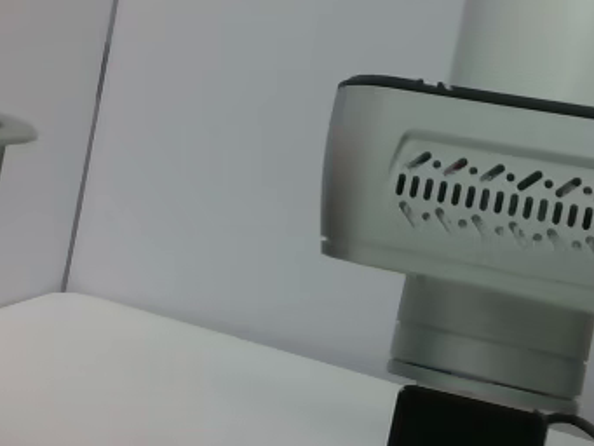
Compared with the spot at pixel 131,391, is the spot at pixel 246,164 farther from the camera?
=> yes
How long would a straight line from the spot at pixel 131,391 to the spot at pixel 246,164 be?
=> Close to 0.234 metres.
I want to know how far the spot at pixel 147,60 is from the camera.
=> About 0.841 metres.
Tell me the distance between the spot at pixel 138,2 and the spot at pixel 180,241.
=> 0.191 metres or so.
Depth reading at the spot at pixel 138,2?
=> I'd say 0.837 metres.
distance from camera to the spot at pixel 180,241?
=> It's roughly 0.853 metres from the lens.
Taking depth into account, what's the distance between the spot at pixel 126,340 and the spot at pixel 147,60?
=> It's about 0.225 metres.
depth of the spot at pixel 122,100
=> I'd say 0.850 metres.
